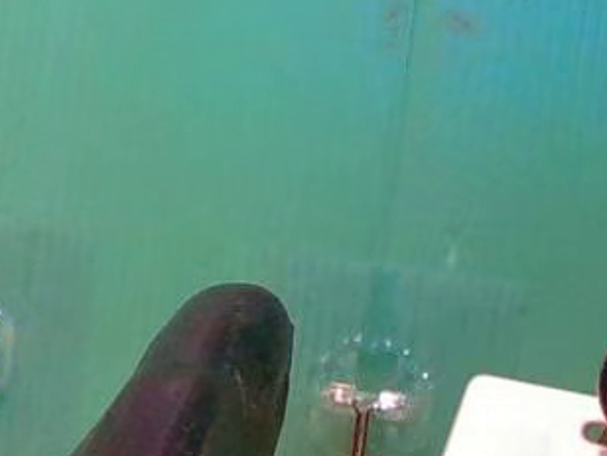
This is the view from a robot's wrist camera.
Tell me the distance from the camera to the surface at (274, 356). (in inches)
Around 3.6 inches.
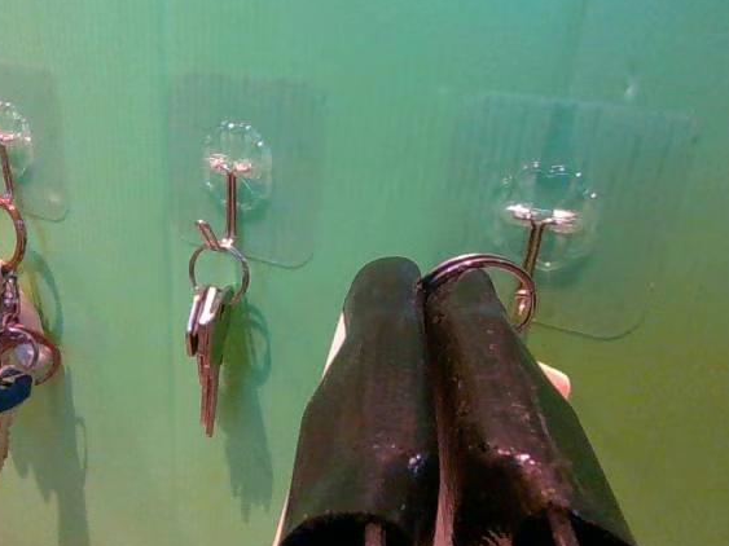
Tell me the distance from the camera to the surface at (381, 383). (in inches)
Around 2.5 inches.
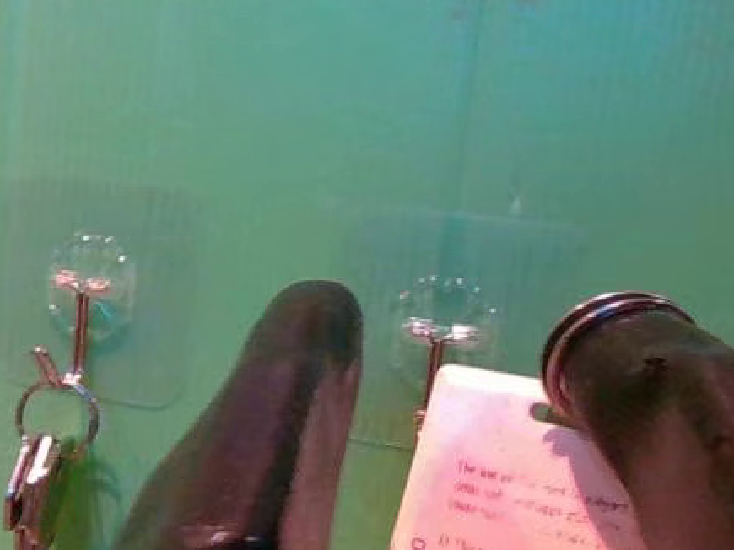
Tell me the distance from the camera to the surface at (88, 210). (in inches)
Around 7.6 inches.
